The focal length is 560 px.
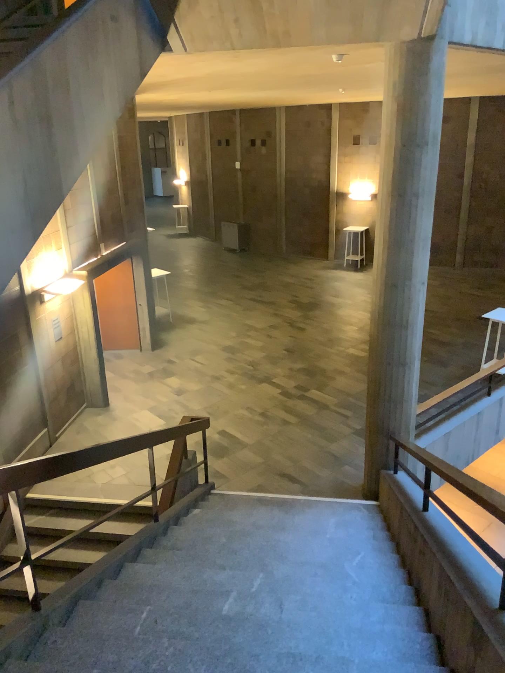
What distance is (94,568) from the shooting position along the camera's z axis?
11.2ft

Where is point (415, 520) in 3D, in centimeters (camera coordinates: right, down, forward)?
(109, 127, 371)

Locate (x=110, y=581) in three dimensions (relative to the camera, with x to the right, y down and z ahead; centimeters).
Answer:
(-86, 154, 341)

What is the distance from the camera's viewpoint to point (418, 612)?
3.14m

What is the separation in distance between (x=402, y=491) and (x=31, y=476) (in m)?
2.78

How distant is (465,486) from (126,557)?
2.32 m

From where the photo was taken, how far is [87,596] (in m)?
3.19

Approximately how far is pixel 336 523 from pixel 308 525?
0.93 ft

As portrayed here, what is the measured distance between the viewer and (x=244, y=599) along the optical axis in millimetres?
3225

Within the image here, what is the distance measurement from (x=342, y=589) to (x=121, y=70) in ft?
13.0

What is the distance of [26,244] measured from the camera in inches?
114

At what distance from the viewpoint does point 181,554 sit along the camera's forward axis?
3975 mm

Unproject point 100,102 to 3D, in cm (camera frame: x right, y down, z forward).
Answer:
(-105, -156, 385)

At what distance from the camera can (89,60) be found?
11.8 ft

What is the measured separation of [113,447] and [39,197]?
58.6 inches

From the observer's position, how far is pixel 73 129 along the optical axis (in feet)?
11.1

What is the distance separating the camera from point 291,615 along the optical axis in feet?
10.0
